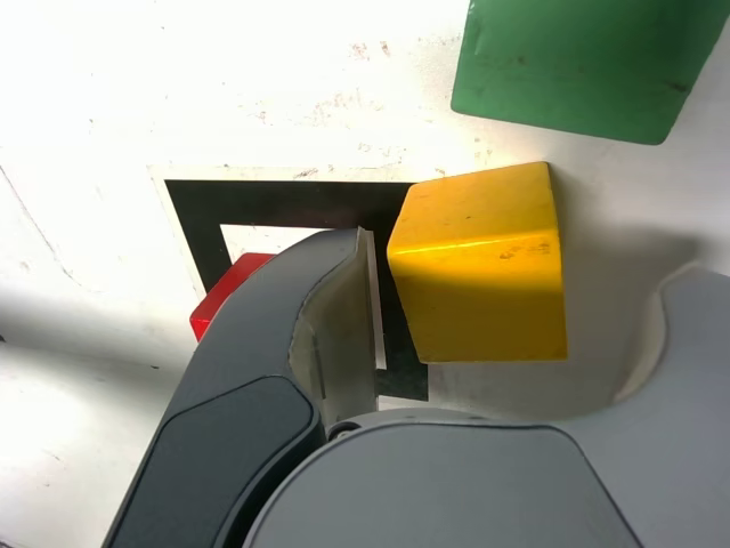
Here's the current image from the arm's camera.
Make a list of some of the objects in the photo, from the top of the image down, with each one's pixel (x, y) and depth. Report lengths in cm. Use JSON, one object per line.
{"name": "green cube", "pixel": [618, 70], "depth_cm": 7.7}
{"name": "yellow cube", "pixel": [475, 259], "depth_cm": 10.3}

